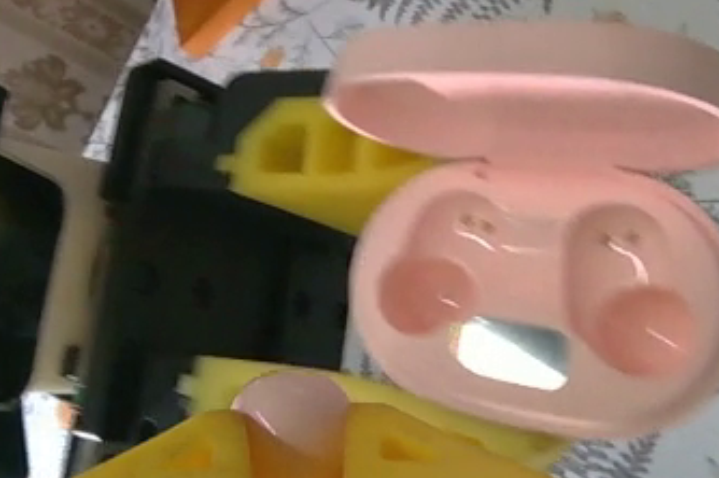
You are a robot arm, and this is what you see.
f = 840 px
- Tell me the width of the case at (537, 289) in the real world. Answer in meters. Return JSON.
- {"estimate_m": 0.055}
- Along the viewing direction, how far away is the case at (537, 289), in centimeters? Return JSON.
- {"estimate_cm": 12.5}
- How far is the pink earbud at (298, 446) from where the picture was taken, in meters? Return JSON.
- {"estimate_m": 0.085}
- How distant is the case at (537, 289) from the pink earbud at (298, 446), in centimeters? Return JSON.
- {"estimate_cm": 5.5}
